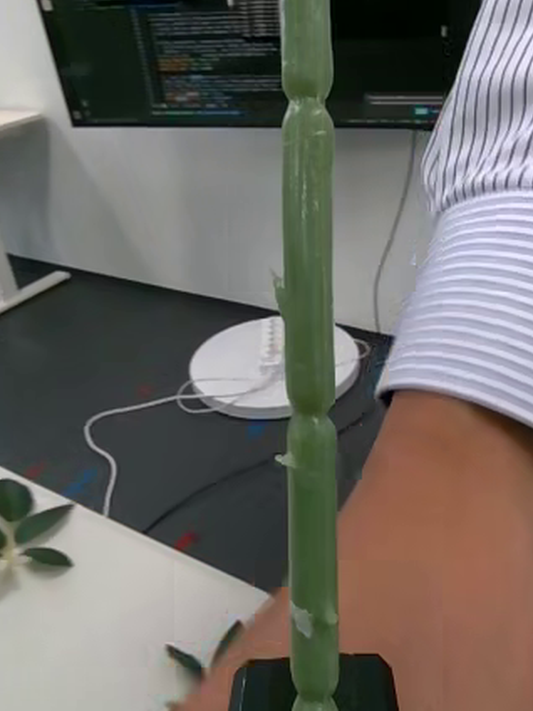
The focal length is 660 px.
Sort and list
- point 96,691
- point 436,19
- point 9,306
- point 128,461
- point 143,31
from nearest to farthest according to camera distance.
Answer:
point 96,691
point 436,19
point 143,31
point 128,461
point 9,306

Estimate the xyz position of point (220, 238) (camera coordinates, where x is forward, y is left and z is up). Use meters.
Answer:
(2.380, 0.164, 0.420)

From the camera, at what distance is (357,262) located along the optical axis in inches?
82.74

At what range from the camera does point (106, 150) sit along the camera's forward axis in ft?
8.033

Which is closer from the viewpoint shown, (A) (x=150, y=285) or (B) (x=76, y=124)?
(B) (x=76, y=124)

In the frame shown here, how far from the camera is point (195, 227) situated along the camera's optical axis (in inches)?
95.15

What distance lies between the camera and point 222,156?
2.178 meters

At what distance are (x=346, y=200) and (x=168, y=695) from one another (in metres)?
1.730

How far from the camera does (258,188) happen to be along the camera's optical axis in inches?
85.38

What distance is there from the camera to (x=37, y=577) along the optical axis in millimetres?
543

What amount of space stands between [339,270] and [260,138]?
488mm

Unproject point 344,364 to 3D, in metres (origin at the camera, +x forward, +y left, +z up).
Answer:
(2.034, -0.242, -0.028)

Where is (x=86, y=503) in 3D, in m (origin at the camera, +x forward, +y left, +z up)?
(1.699, 0.456, -0.376)

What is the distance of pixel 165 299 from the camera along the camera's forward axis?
2641 mm

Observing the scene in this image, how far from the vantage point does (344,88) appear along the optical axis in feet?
5.340

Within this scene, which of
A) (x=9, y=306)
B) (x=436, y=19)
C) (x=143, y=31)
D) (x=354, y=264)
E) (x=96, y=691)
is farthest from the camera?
(x=9, y=306)

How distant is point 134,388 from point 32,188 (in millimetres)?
1195

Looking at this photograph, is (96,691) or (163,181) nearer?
(96,691)

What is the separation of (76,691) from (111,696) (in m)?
0.026

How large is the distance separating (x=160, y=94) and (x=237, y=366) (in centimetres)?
82.6

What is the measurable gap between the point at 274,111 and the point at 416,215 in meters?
0.512

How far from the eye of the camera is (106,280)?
2.864 meters

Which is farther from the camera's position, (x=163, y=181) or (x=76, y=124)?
(x=163, y=181)
